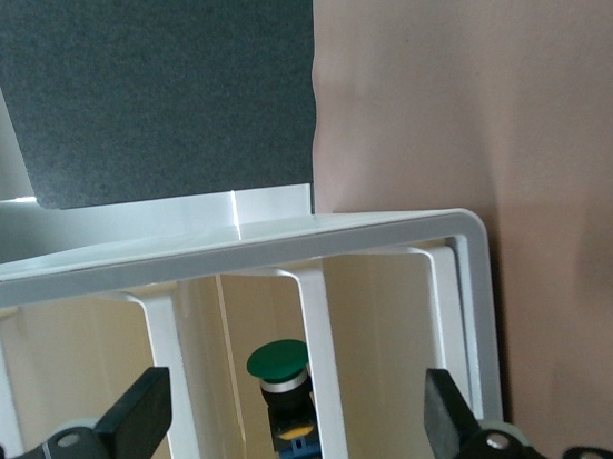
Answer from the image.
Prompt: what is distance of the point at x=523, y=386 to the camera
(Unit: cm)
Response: 19.8 centimeters or so.

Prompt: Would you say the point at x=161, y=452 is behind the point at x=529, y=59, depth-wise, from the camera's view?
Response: yes

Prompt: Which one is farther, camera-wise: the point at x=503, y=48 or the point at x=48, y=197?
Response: That's the point at x=48, y=197.

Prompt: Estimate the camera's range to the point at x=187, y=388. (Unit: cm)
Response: 18.6 centimeters.

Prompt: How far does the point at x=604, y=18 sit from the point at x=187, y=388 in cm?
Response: Around 20.7 centimeters, point to point.

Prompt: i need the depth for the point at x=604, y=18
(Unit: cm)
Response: The camera is 13.3 centimeters from the point at x=604, y=18.

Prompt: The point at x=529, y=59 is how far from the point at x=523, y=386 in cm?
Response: It comes to 14.7 centimeters.

